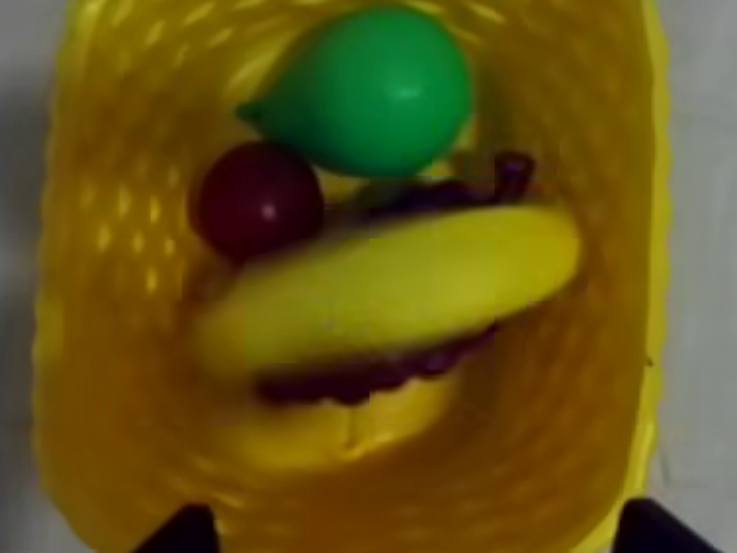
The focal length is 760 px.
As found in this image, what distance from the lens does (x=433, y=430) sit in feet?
0.98

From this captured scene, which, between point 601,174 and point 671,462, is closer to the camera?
point 601,174

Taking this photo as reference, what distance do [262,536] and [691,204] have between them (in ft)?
0.81

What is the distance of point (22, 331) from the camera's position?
1.126 ft

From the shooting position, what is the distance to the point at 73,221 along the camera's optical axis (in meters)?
0.23

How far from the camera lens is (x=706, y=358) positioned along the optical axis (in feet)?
1.11

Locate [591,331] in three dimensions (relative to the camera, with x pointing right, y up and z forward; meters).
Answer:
(0.075, -0.018, 0.247)

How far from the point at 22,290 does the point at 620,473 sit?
0.28m

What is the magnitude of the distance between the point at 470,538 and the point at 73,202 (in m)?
0.17

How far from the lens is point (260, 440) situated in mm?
291

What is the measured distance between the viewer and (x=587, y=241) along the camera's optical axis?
0.835 feet

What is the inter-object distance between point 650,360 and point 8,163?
30.5 centimetres

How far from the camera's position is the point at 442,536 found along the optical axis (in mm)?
245

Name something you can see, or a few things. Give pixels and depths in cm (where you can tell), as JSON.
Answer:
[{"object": "banana", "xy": [390, 288]}, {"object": "green pear", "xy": [374, 90], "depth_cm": 26.9}, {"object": "small red fruit", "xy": [257, 200], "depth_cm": 28.3}, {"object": "yellow basket", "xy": [96, 415], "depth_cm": 23.9}]

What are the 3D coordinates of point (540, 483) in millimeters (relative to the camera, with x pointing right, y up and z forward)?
(58, -70, 245)

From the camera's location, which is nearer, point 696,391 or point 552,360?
point 552,360

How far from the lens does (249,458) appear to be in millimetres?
285

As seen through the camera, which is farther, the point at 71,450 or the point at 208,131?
the point at 208,131
